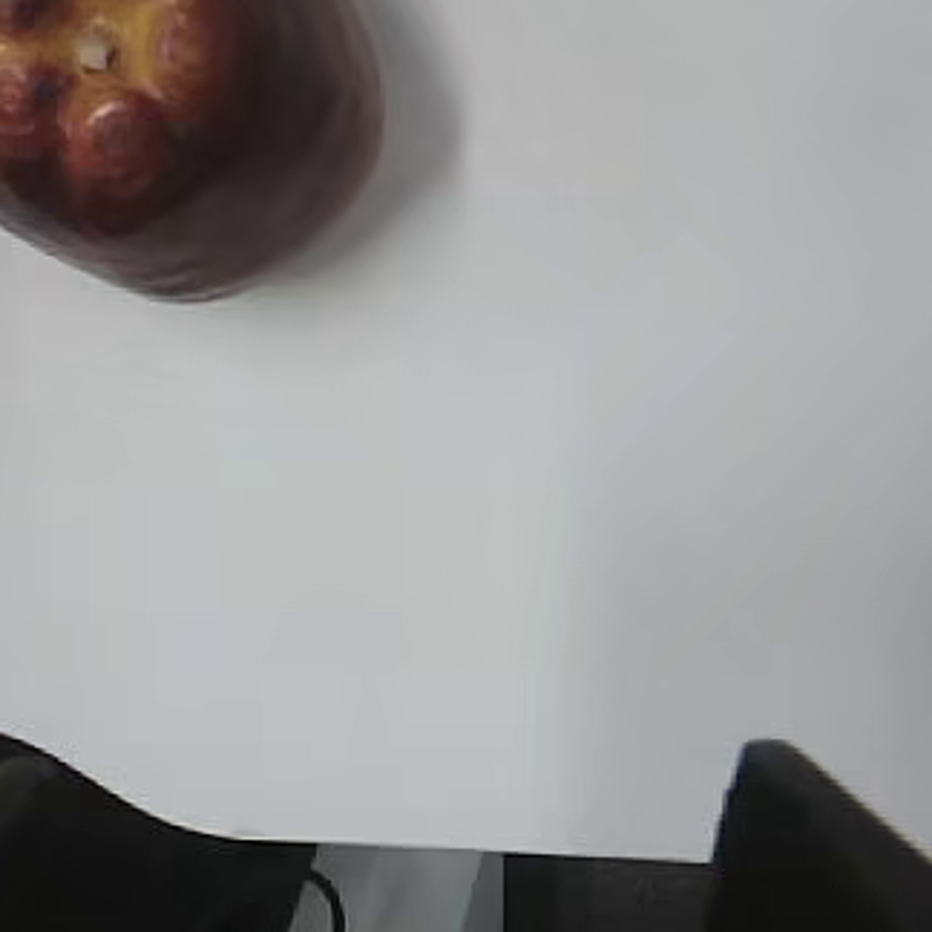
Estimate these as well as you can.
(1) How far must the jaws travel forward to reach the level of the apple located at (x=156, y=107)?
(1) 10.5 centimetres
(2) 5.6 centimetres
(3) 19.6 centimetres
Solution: (1)
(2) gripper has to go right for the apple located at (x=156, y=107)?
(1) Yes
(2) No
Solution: (2)
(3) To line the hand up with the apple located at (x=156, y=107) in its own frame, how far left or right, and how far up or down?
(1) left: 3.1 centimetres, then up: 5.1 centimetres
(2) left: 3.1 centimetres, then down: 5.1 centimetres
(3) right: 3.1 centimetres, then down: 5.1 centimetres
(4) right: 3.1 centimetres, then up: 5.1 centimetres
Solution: (1)
